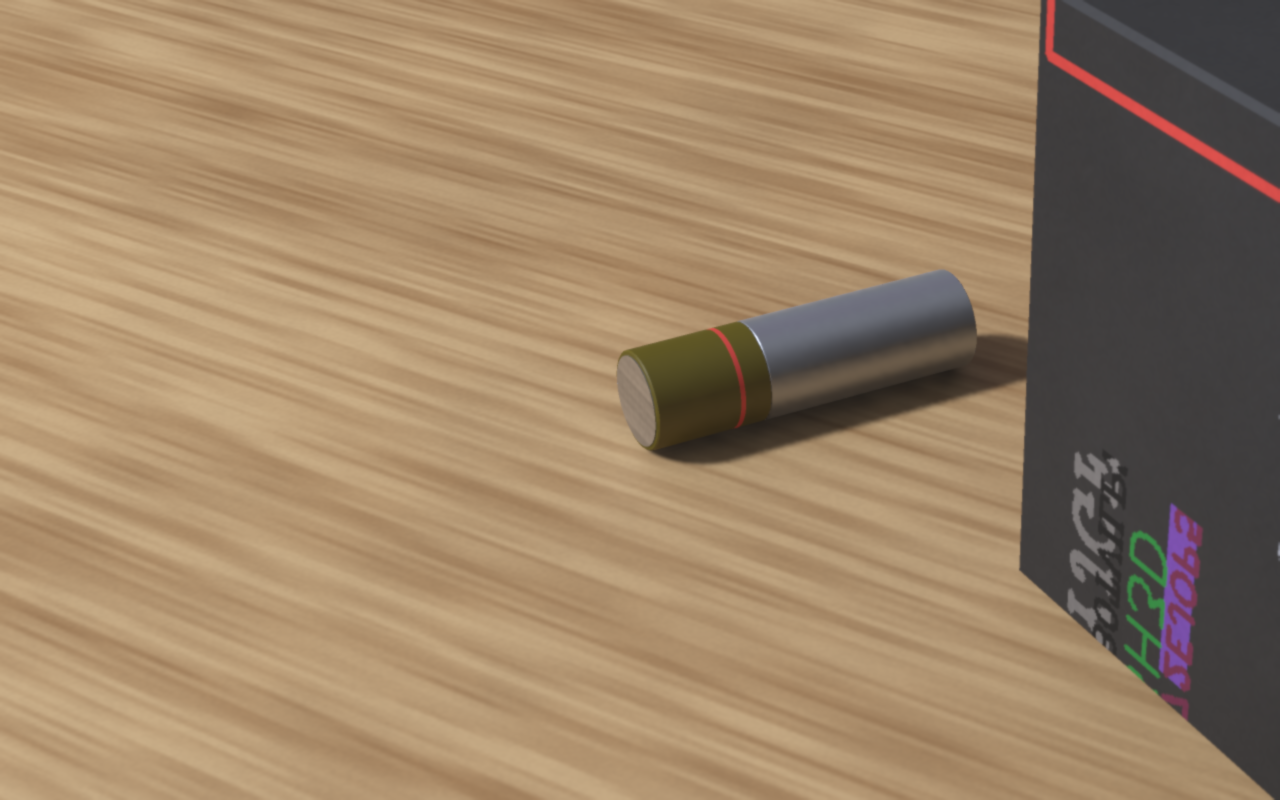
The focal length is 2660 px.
[request] In this image, is the battery narrower than 1.1 inches? Return a boolean.
[reply] True
[request] How far does the battery lie from the point of view of this shot? A rough figure will do. Reply in plain English.
[reply] I'd estimate 14 inches.
[request] How long would the battery be if I held it up to a ruler? A rough figure will do. Reply in plain English.
[reply] About 2 inches.
